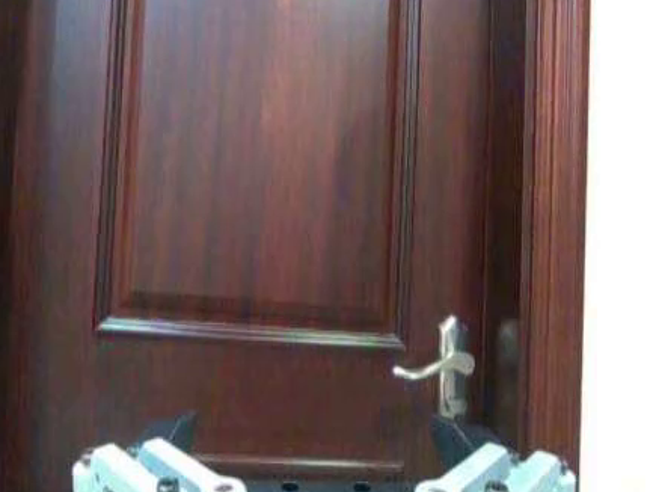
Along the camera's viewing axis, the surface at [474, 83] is 757 millimetres out.
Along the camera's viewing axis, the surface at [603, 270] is 671 millimetres out.
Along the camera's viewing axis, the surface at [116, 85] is 669 millimetres out.
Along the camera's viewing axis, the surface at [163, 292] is 665 millimetres out.
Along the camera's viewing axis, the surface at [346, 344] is 703 millimetres out.
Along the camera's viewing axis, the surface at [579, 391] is 628 millimetres out.
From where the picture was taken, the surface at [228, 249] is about 683 millimetres away.
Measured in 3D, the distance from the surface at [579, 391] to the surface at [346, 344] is 298 millimetres.
